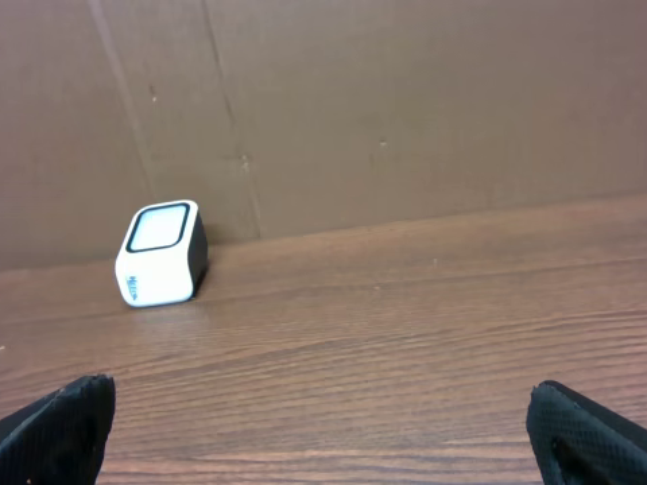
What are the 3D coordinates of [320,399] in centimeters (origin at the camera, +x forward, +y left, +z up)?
(34.7, 0.3, -12.4)

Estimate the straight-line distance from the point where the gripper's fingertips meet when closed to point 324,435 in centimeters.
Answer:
24.2

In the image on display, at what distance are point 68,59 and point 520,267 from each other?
620 millimetres

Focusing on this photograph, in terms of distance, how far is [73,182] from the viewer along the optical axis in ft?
2.120

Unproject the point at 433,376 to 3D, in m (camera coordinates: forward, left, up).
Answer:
(0.350, -0.088, -0.107)

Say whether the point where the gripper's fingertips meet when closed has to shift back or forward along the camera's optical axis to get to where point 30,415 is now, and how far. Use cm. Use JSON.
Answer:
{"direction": "back", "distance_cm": 2.2}

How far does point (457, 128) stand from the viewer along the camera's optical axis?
0.576 meters

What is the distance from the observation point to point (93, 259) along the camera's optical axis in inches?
27.50

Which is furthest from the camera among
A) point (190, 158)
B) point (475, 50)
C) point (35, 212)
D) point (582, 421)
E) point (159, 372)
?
point (35, 212)

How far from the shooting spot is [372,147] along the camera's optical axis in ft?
1.948

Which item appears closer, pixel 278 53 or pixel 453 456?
pixel 453 456

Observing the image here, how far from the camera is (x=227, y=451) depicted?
1.034 feet

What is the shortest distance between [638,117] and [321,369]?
51.7 cm

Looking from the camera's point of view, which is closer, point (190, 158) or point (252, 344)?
point (252, 344)

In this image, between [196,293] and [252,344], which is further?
[196,293]

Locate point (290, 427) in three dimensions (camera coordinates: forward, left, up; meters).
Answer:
(0.326, 0.025, -0.138)

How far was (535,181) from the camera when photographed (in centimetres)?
59.8

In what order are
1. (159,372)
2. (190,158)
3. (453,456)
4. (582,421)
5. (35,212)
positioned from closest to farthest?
(582,421), (453,456), (159,372), (190,158), (35,212)

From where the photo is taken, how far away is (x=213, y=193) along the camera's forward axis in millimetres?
638

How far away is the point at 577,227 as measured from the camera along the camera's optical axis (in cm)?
53.1

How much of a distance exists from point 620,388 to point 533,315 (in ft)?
0.317

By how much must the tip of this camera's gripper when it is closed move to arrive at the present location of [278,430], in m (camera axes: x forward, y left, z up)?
(0.231, 0.033, -0.106)

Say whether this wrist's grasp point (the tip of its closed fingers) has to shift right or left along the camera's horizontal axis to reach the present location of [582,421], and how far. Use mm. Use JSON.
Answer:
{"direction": "right", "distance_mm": 46}

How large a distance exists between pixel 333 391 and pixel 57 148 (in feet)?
1.779

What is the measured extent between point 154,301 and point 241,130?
25.3cm

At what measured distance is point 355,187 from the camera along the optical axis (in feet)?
2.034

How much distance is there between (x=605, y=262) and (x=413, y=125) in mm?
277
